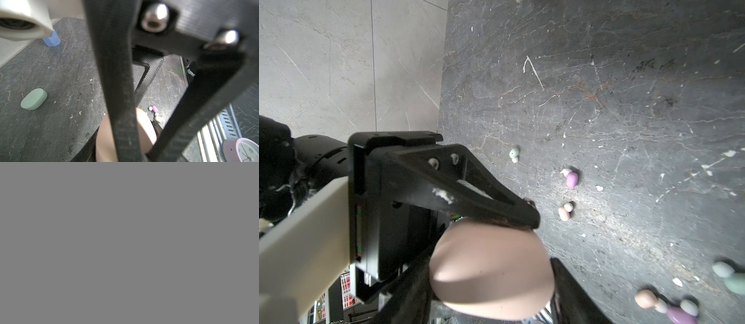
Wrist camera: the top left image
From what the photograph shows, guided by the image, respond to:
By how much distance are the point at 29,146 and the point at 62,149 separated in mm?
82

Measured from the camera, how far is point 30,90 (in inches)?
11.71

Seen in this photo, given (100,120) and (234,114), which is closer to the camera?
(100,120)

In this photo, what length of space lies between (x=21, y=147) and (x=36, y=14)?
0.332m

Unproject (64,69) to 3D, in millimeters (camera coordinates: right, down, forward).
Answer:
(-253, -27, 354)

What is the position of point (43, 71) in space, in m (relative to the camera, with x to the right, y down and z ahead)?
(-0.324, -0.017, 0.340)

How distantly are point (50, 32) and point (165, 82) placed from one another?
0.362 metres

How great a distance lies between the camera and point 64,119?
26.2 cm

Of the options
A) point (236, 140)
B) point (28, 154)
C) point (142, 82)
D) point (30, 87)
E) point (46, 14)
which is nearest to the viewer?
point (46, 14)

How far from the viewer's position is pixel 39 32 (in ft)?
0.210

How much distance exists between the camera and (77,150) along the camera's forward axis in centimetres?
22.6

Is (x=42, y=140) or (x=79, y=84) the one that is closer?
(x=42, y=140)

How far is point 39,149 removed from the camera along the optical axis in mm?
222

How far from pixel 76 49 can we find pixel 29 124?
0.299m

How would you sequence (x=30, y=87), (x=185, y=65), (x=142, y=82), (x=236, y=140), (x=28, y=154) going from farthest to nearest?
1. (x=185, y=65)
2. (x=30, y=87)
3. (x=236, y=140)
4. (x=28, y=154)
5. (x=142, y=82)

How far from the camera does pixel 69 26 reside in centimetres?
51.8

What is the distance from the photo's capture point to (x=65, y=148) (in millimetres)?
227

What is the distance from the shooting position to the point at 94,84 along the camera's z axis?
331mm

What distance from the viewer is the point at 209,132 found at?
276mm

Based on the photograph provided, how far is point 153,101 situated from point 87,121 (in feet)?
0.711

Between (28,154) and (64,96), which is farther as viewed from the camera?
(64,96)

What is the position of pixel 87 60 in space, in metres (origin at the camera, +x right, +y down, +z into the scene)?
(-0.178, -0.063, 0.388)

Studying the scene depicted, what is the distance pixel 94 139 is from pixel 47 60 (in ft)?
1.460
